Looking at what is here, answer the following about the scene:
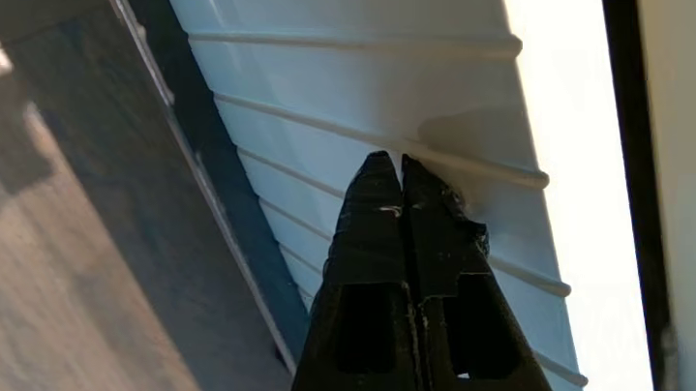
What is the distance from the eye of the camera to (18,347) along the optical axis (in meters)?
0.462

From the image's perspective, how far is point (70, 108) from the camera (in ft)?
1.470

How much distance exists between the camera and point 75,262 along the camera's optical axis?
1.550 ft

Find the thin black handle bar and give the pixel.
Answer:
(202, 145)

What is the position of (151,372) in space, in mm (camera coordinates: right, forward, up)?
(-169, 524, -151)

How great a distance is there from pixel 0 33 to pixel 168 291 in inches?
9.12

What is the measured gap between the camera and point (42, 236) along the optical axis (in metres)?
0.456

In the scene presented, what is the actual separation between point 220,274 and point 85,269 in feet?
0.367

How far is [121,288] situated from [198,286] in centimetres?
6.5

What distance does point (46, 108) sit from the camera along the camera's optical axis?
440mm

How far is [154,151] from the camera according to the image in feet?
1.598

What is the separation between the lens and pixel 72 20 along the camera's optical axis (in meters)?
0.437

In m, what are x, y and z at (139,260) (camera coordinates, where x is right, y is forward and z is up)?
(-0.169, 0.499, -0.053)

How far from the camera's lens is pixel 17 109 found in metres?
0.430
